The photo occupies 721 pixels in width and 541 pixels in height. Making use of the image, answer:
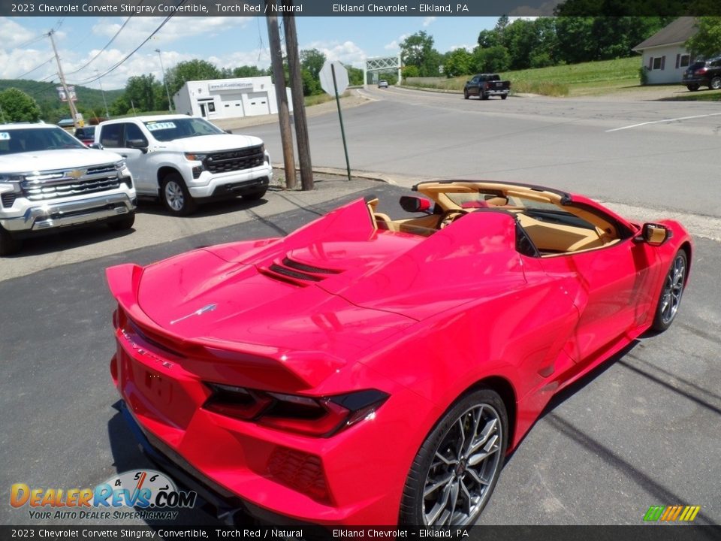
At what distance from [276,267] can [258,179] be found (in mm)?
7677

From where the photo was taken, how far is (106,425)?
335 cm

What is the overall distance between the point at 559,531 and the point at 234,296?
1834mm

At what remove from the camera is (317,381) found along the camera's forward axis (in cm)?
182

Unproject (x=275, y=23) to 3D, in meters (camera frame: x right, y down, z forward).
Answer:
(-1.79, -5.19, 11.18)

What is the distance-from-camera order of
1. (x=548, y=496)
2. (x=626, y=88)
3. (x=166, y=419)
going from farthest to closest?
(x=626, y=88) → (x=548, y=496) → (x=166, y=419)

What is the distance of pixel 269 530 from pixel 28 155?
802 cm

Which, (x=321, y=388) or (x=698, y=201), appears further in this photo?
(x=698, y=201)

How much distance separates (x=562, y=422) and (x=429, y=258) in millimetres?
1410

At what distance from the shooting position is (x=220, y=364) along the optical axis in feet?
6.46

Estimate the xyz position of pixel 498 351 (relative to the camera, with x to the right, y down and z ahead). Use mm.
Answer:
(598, 350, 2305)

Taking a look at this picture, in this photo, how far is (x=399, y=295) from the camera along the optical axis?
2.37 metres

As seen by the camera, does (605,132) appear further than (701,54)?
No

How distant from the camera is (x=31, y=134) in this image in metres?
8.67

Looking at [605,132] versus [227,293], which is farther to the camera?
[605,132]

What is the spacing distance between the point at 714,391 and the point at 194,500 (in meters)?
3.17

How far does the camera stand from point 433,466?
7.07 ft

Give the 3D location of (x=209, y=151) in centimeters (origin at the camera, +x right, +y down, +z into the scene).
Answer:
(-276, -217, 970)

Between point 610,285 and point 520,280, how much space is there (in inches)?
37.8

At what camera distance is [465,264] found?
8.51 ft

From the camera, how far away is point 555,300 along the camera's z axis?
272 centimetres

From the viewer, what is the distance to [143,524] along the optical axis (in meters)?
2.53

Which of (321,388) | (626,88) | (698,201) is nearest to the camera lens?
(321,388)
